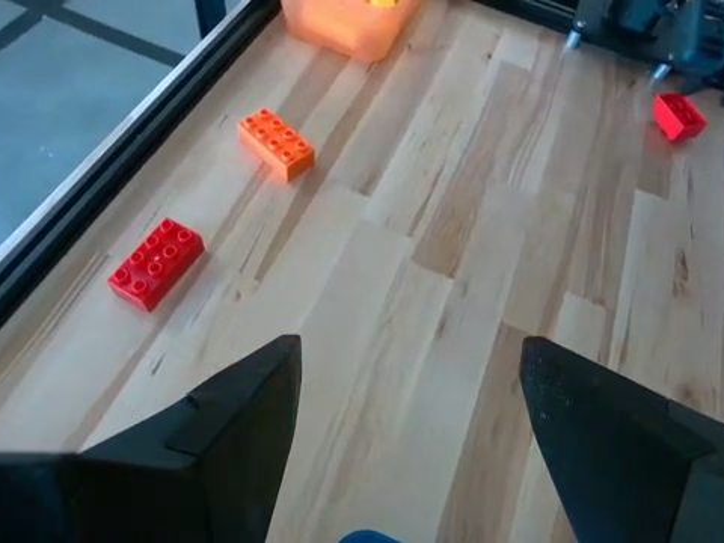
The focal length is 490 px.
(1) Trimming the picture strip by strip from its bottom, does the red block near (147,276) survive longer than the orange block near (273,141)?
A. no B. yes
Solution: A.
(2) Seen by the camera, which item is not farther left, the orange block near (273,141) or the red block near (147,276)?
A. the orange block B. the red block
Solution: A.
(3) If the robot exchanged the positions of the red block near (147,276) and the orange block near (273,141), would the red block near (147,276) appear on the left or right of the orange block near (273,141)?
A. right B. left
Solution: A.
